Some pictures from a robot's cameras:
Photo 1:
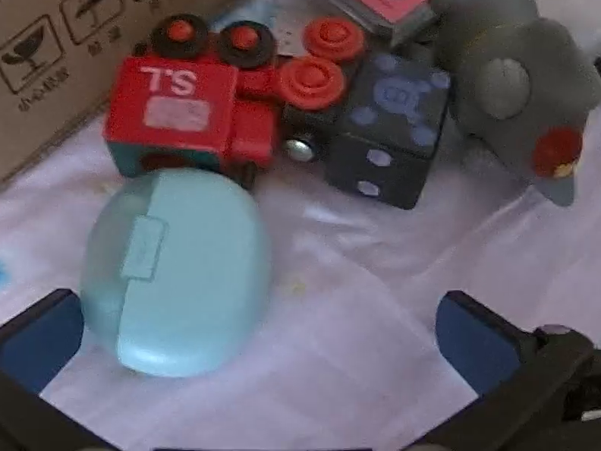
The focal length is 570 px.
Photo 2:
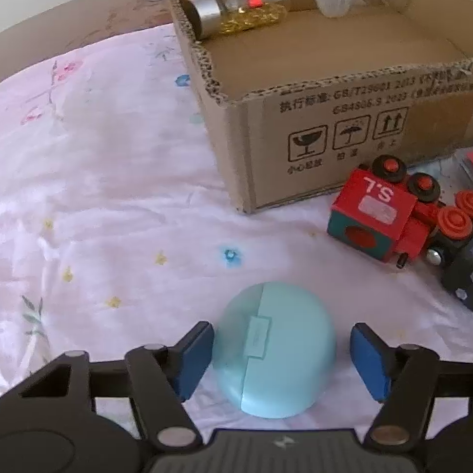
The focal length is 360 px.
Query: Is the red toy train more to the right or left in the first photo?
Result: left
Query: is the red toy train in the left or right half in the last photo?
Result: right
